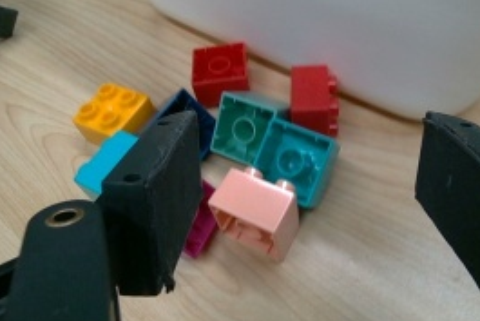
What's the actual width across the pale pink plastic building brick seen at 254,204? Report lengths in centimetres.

Roughly 4.1 centimetres.

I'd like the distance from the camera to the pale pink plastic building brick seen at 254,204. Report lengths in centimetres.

Estimated at 15.8 centimetres.

